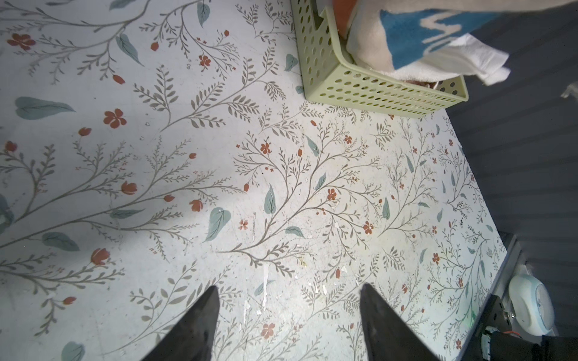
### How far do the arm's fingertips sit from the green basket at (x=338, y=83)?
233 mm from the fingertips.

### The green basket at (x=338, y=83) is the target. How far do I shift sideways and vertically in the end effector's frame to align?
Move the gripper 64 mm right and 76 mm up.

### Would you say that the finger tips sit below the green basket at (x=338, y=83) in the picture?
Yes.

